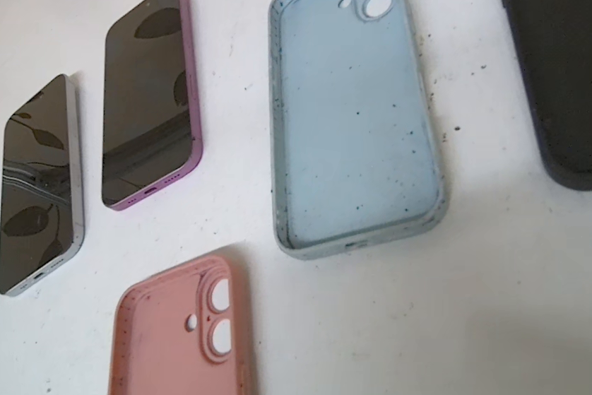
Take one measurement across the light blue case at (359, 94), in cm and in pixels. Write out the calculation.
True size ≈ 7.7 cm
Endpoints: (271, 113), (423, 82)
Apparent size = sqrt((423 - 271)^2 + (113 - 82)^2) = 155 px
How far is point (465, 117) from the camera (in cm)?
19.4
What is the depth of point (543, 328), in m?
0.15
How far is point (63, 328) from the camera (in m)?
0.27
